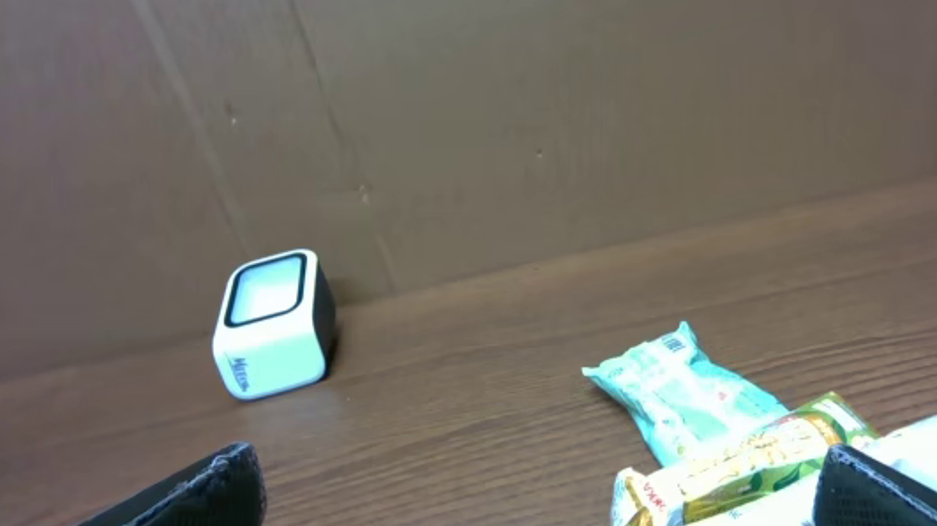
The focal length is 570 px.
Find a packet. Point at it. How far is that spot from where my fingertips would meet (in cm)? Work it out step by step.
Where the fingertips would meet: at (535, 476), depth ~ 9.5 cm
Packet: at (669, 498), depth ~ 25.4 cm
Forward = object depth - fingertip depth = 25.4 - 9.5 = 15.9 cm
Right of the fingertips ~ 5.9 cm
Down from the fingertips ~ 6.9 cm
Total distance = sqrt(forward**2 + right**2 + down**2) = sqrt(15.9**2 + 5.9**2 + 6.9**2) = 18.3 cm
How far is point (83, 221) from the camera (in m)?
0.630
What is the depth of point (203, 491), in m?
0.079
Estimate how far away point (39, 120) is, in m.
0.587
